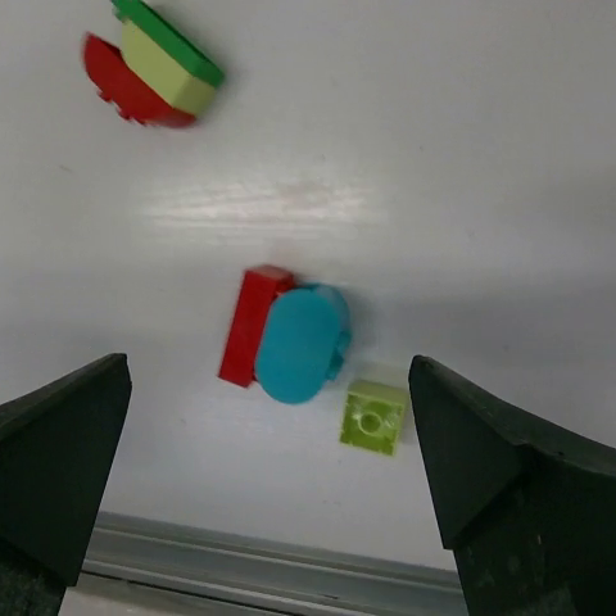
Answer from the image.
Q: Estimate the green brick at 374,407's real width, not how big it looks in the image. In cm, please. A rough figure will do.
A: ~3 cm
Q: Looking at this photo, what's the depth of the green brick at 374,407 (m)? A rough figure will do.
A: ~0.27 m
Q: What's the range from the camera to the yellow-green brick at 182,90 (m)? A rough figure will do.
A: ~0.26 m
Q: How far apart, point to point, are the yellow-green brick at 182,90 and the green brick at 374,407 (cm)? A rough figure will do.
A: ~19 cm
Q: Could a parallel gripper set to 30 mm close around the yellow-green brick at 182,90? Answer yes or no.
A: yes
